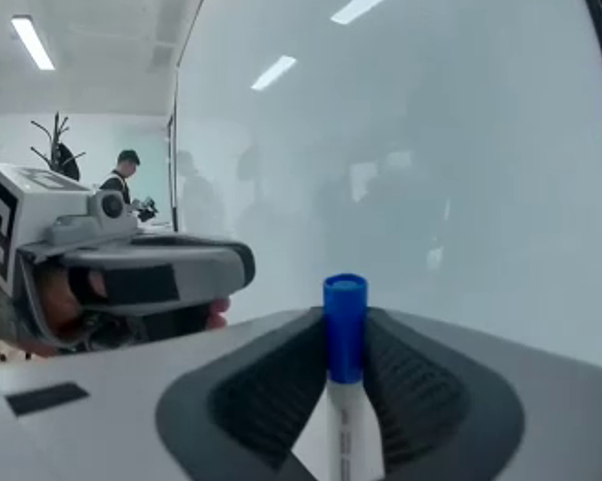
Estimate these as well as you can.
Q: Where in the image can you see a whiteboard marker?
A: <347, 423>
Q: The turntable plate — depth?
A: I can't tell, because I don't see any turntable plate.
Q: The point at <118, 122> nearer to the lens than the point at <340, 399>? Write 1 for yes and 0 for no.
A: 0
